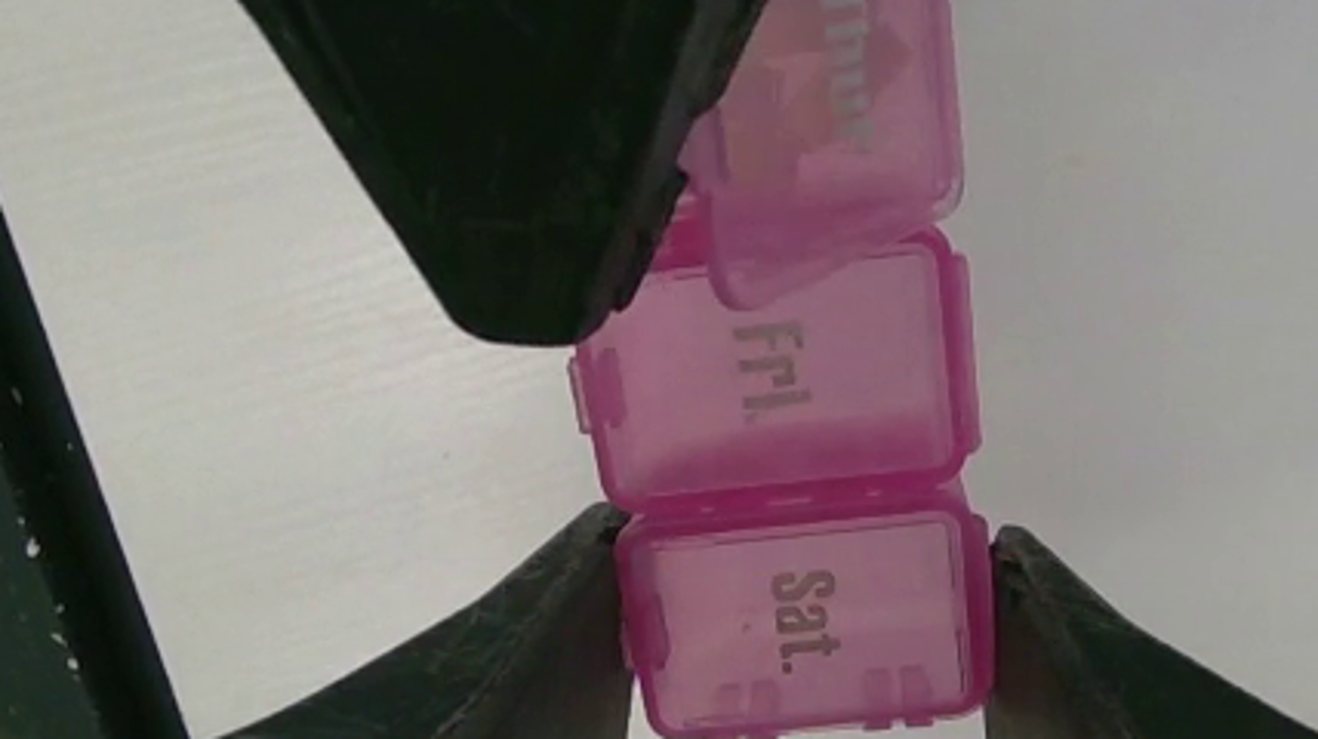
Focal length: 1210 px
[request] Along its longest axis, how long is the pink pill box at <820, 614>?
A. 4 cm
B. 2 cm
[reply] A.
[request] How far back from the lens is the pink pill box at <820, 614>?
A. 124 cm
B. 13 cm
C. 58 cm
D. 27 cm
[reply] B.
[request] Along the viewing direction, how far away is the lid at <836, 389>?
A. 12 cm
B. 26 cm
C. 3 cm
D. 5 cm
[reply] A.
